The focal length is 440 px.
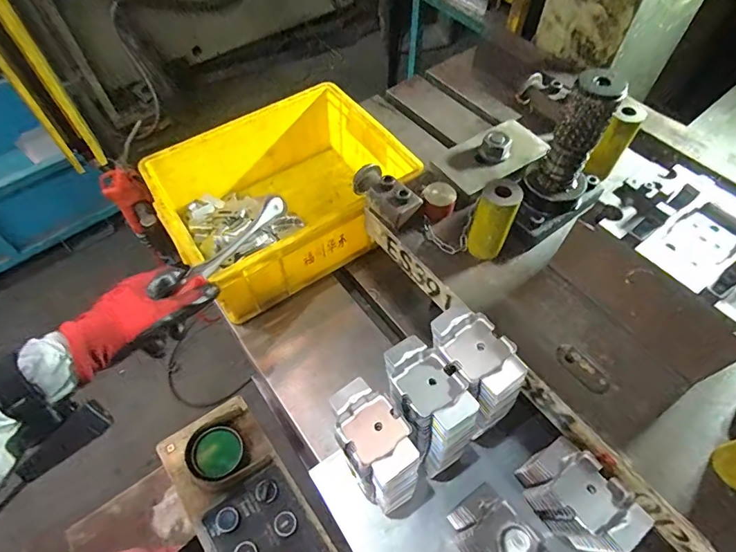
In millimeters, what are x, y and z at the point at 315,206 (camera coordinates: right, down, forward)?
(-90, -118, 741)

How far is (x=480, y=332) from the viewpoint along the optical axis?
1.402 ft

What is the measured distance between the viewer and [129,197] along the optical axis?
0.746m

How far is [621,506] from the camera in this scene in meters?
0.388

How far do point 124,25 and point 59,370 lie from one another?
249.4 cm

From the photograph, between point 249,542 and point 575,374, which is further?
point 249,542

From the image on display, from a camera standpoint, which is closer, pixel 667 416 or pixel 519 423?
pixel 667 416

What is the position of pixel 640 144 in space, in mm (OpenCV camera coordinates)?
(469, -227, 777)

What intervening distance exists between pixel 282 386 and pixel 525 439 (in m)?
0.308

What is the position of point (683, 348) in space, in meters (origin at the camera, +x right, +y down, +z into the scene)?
(0.296, 0.068, 0.426)

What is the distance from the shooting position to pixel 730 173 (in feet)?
2.345

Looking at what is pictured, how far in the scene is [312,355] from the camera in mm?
602

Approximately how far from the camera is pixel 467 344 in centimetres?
42.5

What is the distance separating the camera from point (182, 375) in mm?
1624

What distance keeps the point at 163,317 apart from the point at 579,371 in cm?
41.4

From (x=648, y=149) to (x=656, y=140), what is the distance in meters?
0.017

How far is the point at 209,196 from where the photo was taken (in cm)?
71.1

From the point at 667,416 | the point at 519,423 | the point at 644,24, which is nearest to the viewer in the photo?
the point at 667,416

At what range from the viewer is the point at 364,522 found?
1.635 ft

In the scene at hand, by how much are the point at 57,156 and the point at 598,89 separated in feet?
5.986

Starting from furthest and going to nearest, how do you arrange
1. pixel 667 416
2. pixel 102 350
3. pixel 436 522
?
pixel 436 522 > pixel 667 416 > pixel 102 350

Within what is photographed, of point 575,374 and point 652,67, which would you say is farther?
point 652,67

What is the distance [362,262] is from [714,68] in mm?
1466
